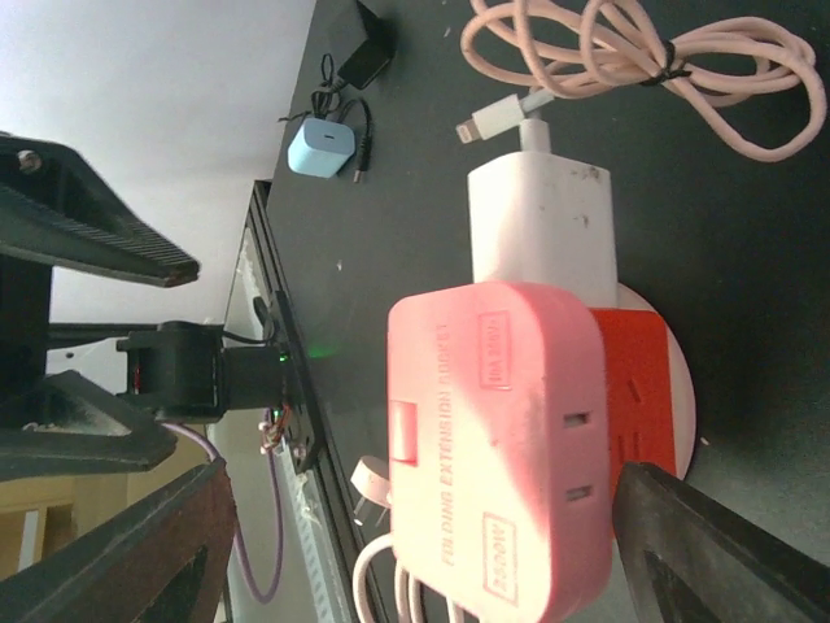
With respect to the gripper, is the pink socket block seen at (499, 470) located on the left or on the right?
It's right for the pink socket block seen at (499, 470).
